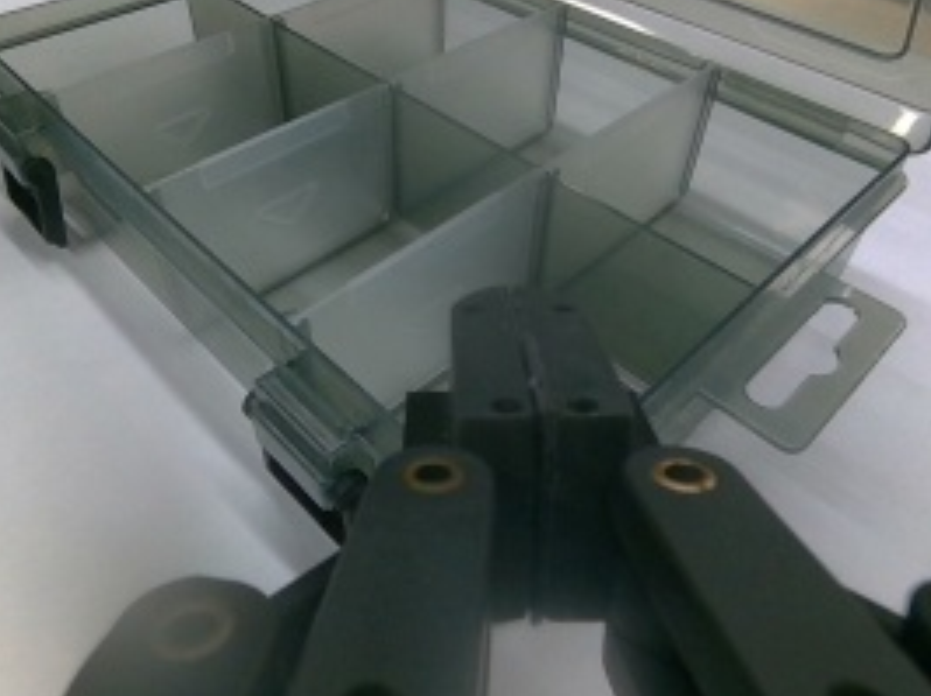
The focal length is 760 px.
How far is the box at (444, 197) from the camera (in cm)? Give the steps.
True span ≈ 20.5 cm
Edges: (12, 197), (894, 197)
Span in the image = 894 - 12 = 882 px
Depth = focal length × true span / span in the image = 760 × 20.5 / 882 = 17.7 cm
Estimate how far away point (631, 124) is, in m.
0.169
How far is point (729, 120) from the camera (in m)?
0.186
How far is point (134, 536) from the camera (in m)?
0.139
